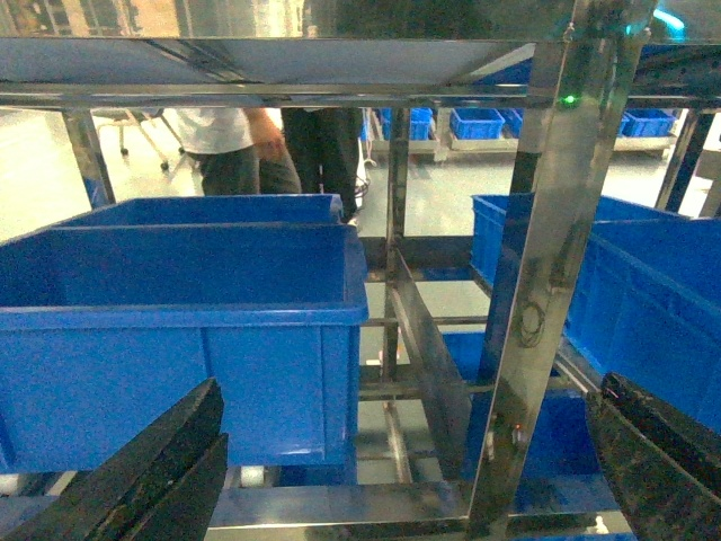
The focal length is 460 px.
Q: For the next grasp on the big blue crate located at (x=179, y=339), shift left or shift right? Tell me briefly.
A: Confirmed: left.
Q: In the direction the fingers point, how far is the big blue crate located at (x=179, y=339) ahead of the jaws (inches)? Tell me briefly.
A: Roughly 9.1 inches ahead of the tips.
